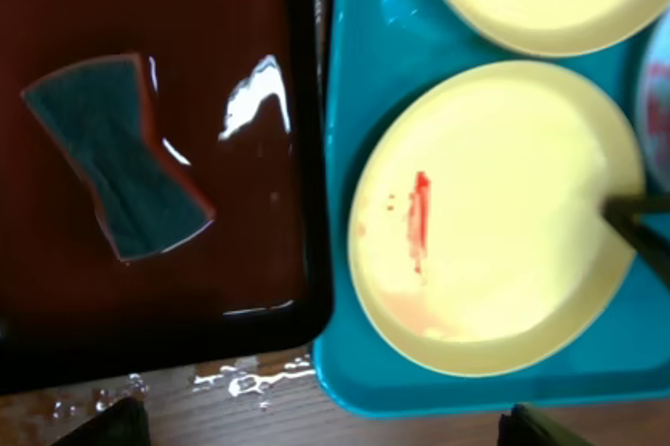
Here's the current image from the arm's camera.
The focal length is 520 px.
Which way is the dark grey sponge near (117,154) from the fingertips, left or right, and how far? Give it in cm. left by 9.6
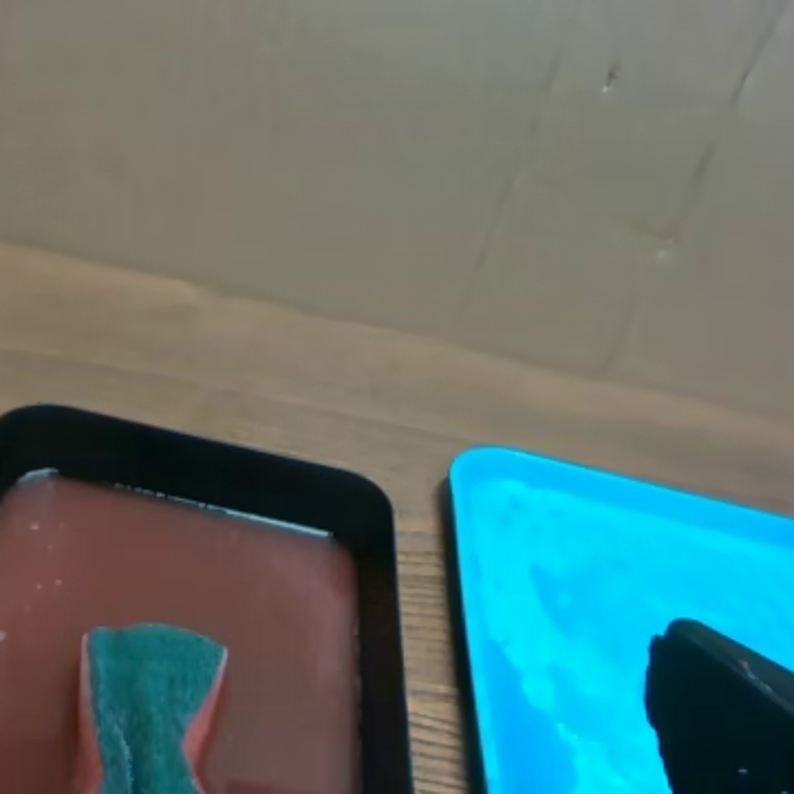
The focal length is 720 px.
Which way is the black-rimmed red-brown tray near (181,541) from the fingertips, left or right, and how far? Give it in cm. left by 5.8
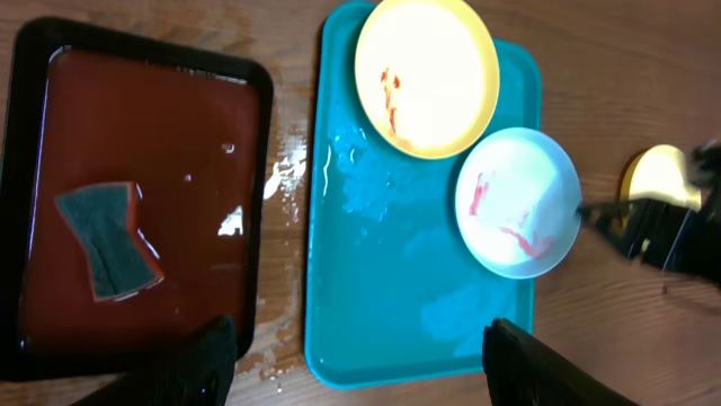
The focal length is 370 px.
Which way is the trays near (336,226) from the fingertips, left or right, and how far? Give it in cm. left by 2.8
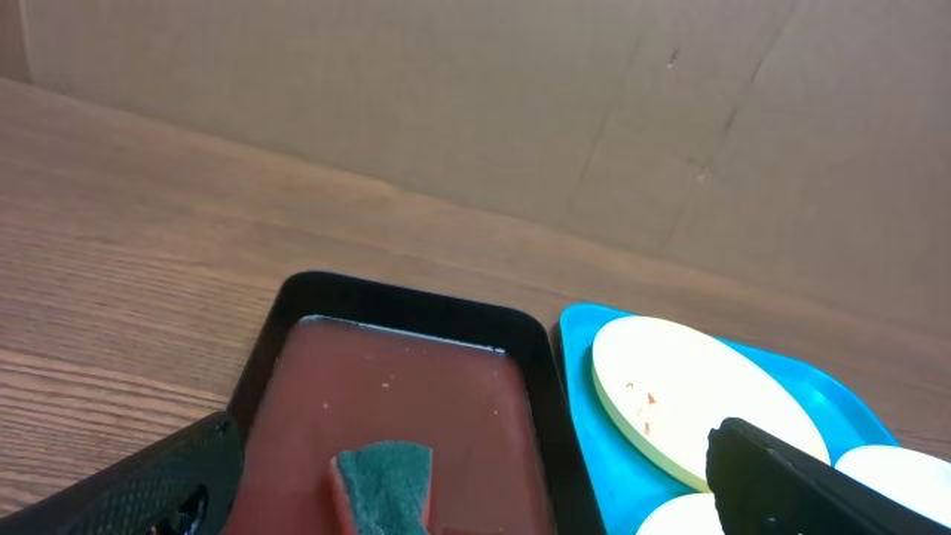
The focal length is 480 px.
Which way is the back plate near (691,401) from the fingertips, left or right, and how far? Give it in cm. right by 17.5
